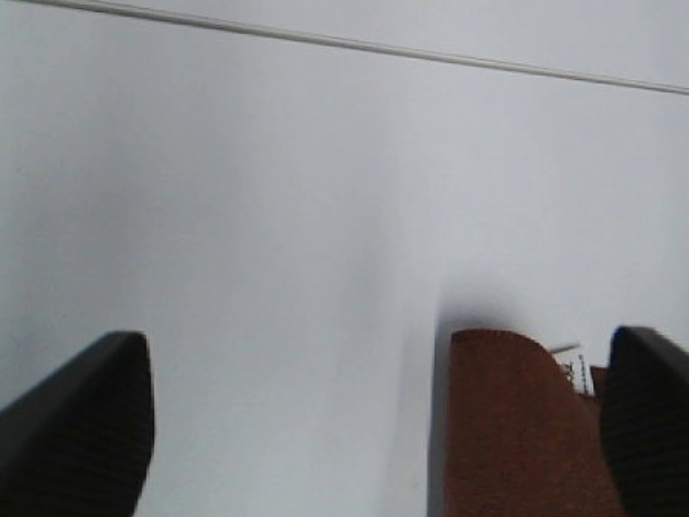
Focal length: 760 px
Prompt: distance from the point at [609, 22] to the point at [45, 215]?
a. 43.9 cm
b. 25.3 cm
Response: b. 25.3 cm

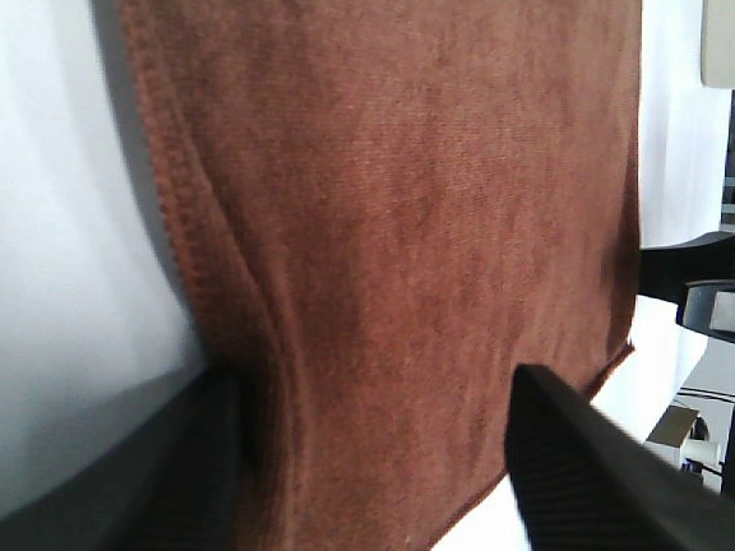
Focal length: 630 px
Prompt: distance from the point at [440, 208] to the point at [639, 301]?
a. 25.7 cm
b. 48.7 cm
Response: a. 25.7 cm

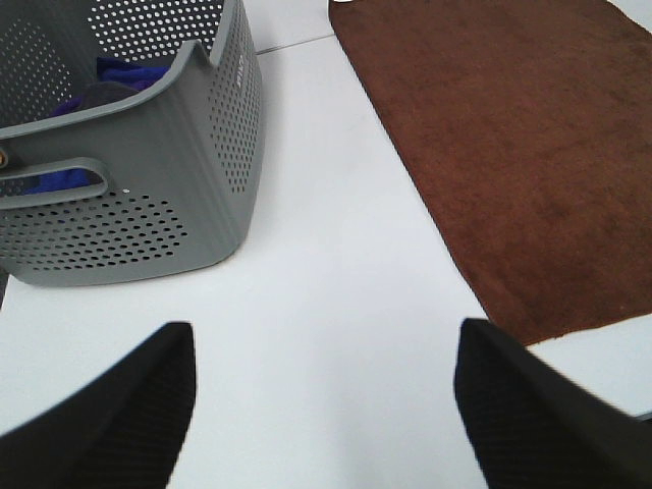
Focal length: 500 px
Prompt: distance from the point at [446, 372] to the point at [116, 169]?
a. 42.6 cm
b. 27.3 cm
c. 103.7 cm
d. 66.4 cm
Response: b. 27.3 cm

